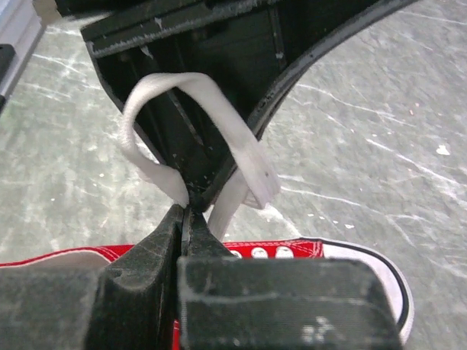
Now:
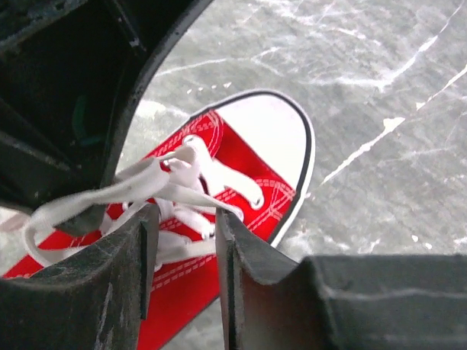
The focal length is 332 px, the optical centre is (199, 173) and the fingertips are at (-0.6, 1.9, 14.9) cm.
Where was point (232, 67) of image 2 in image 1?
[362, 214]
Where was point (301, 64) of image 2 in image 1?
[442, 244]
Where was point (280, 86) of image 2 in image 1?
[404, 253]
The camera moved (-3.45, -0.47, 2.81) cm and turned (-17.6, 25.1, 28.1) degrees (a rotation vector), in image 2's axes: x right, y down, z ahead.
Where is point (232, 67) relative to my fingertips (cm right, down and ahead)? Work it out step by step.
Same point in image 1: (362, 214)
Lens distortion: small
Corrected for the turn = (362, 214) rotated by (17.6, -25.1, -28.1) degrees = (188, 72)
Parallax in x = 188 - 232 = -44 px
Pixels from centre = 188 - 199 = -11 px
Depth = (focal length × move right - pixels from centre × move ahead) / parallax = (332 × (-3.45) - (-11) × 2.81) / (-44) = (-1145.4 - (-30.91)) / (-44) = -1114.49 / (-44) = 25.3 cm
Right of the camera = (x - centre x) × depth / focal length = (232 - 199) × 25.3 / 332 = 2.5 cm
Down from the camera = (y - centre y) × depth / focal length = (67 - 173) × 25.3 / 332 = -8.1 cm
Offset = (right, down, depth) - fingertips = (2.5, -8.1, 25.3) - (-0.6, 1.9, 14.9) = (3.1, -10.0, 10.4) cm
Between the fingers? no
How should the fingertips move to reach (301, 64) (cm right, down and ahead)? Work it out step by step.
Same point in image 1: (442, 244)
Lens distortion: small
Corrected for the turn = (442, 244) rotated by (17.6, -25.1, -28.1) degrees = (252, 68)
Parallax in x = 252 - 301 = -49 px
Pixels from centre = 252 - 199 = 53 px
Depth = (focal length × move right - pixels from centre × move ahead) / parallax = (332 × (-3.45) - 53 × 2.81) / (-49) = (-1145.4 - 148.93) / (-49) = -1294.33 / (-49) = 26.4 cm
Right of the camera ≈ 8.3 cm
Down from the camera ≈ -8.7 cm
Offset = (right, down, depth) - fingertips = (8.3, -8.7, 26.4) - (-0.6, 1.9, 14.9) = (8.9, -10.6, 11.5) cm
Between the fingers? no
